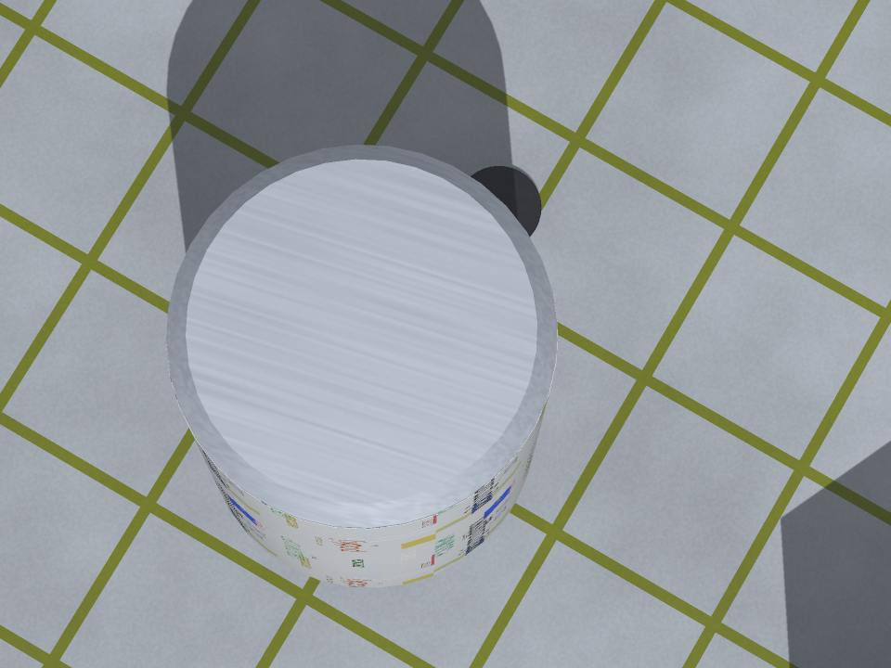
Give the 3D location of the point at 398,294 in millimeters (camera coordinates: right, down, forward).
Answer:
(-9, -7, 517)

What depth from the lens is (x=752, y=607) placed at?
61.6 cm

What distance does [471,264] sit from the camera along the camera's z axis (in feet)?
1.70

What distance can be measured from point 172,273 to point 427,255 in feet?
0.41

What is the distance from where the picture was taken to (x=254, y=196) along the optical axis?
20.48 inches

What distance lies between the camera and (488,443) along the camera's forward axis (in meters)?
0.51

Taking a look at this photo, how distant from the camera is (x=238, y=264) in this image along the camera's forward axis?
0.52m

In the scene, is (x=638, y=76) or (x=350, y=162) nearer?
(x=350, y=162)

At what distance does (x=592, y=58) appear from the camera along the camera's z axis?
64.1 cm

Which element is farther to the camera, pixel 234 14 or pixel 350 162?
pixel 234 14

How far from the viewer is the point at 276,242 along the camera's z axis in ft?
1.70

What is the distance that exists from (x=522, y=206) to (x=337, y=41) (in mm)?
59

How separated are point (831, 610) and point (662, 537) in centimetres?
4.1

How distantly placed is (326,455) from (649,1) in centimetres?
18.1

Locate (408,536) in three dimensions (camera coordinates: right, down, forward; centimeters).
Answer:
(-0.7, 3.9, 53.2)

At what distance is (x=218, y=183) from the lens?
2.080 ft

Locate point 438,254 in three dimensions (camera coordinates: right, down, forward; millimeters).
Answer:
(-1, -15, 518)

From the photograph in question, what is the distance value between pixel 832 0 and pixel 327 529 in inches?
8.07

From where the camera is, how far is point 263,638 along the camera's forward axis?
2.012 feet

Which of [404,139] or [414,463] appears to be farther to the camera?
[404,139]

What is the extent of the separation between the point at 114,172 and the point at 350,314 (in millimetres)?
137
